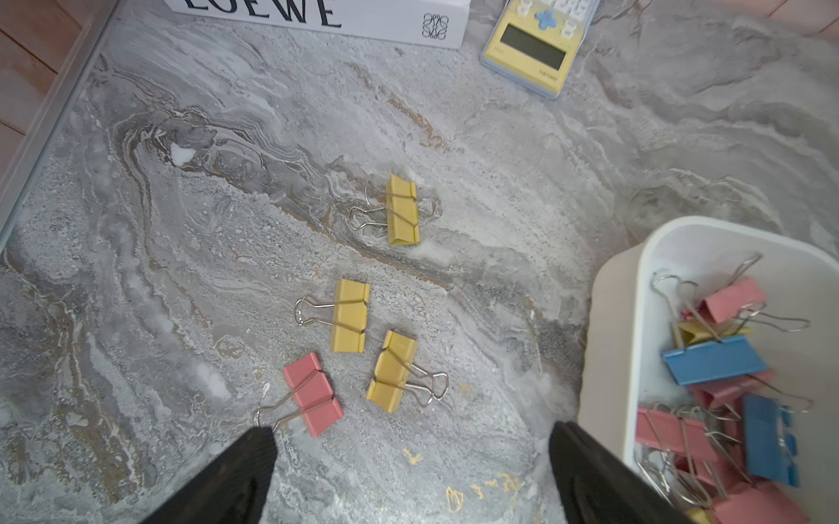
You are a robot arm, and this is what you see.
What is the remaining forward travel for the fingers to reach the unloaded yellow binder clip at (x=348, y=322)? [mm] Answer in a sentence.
I'd say 115 mm.
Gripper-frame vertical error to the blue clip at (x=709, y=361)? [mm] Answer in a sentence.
The gripper's vertical error to the blue clip at (x=709, y=361), expressed in its own frame, is 66 mm down.
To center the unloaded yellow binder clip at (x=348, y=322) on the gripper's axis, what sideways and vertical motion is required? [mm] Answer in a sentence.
The alignment correction needed for the unloaded yellow binder clip at (x=348, y=322) in gripper coordinates is 47 mm to the left and 44 mm down.
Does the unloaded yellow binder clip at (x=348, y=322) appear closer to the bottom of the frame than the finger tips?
No.
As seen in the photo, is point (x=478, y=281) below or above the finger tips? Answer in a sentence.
In the photo, point (x=478, y=281) is above the finger tips.
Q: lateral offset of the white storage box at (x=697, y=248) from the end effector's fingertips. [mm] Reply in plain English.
Roughly 211 mm to the right for the white storage box at (x=697, y=248).
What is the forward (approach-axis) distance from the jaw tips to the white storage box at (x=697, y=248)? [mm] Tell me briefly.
Roughly 137 mm ahead of the tips.
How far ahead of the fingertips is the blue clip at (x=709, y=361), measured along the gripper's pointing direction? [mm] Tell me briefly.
101 mm ahead.
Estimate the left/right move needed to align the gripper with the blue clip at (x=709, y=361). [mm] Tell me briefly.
219 mm to the right.
